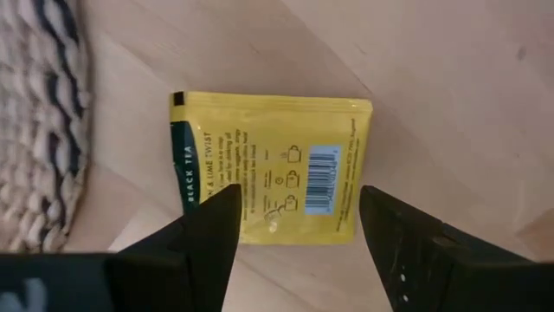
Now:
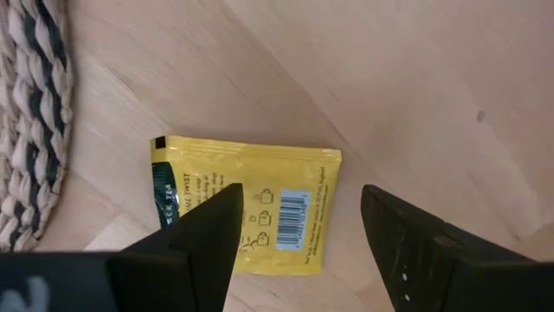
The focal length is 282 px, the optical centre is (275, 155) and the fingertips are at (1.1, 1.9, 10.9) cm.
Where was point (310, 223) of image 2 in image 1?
[342, 182]
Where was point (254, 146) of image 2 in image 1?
[277, 98]
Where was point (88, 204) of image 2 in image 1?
[113, 192]
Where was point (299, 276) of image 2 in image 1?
[330, 245]
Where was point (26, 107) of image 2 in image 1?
[43, 93]
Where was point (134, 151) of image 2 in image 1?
[154, 127]
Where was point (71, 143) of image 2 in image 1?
[91, 129]
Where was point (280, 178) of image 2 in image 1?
[307, 133]
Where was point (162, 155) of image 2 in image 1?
[180, 113]
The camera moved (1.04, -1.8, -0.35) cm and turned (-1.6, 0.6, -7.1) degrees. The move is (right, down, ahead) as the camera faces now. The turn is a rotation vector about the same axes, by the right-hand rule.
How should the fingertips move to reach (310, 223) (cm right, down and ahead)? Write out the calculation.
In image 1: (342, 182)
Lens distortion: small
With the camera's turn undone = (342, 182) rotated by (1.6, -0.6, 7.1) degrees = (335, 182)
Parallax in y = 182 − 223 = -41 px
Pixels from centre = 182 − 155 = 27 px
Depth = (focal length × move down − pixels from centre × move ahead) / parallax = (282 × (-1.8) − 27 × (-0.35)) / (-41) = (-507.6 − (-9.45)) / (-41) = -498.15 / (-41) = 12.1 cm
Right of the camera = (x − centre x) × depth / focal length = (310 − 275) × 12.1 / 282 = 1.5 cm
Down from the camera = (y − centre y) × depth / focal length = (223 − 155) × 12.1 / 282 = 2.9 cm
Offset = (right, down, depth) − fingertips = (1.5, 2.9, 12.1) − (1.1, 1.9, 10.9) = (0.4, 1.0, 1.2) cm
Between the fingers? maybe
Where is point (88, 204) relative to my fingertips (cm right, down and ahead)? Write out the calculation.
In image 1: (113, 192)
Lens distortion: small
With the camera's turn undone = (113, 192) rotated by (1.6, -0.6, 7.1) degrees = (107, 164)
Parallax in y = 164 − 204 = -40 px
Pixels from centre = 164 − 155 = 9 px
Depth = (focal length × move down − pixels from centre × move ahead) / parallax = (282 × (-1.8) − 9 × (-0.35)) / (-40) = (-507.6 − (-3.15)) / (-40) = -504.45 / (-40) = 12.6 cm
Right of the camera = (x − centre x) × depth / focal length = (88 − 275) × 12.6 / 282 = -8.4 cm
Down from the camera = (y − centre y) × depth / focal length = (204 − 155) × 12.6 / 282 = 2.2 cm
Offset = (right, down, depth) − fingertips = (-8.4, 2.2, 12.6) − (1.1, 1.9, 10.9) = (-9.5, 0.3, 1.7) cm
Between the fingers? no
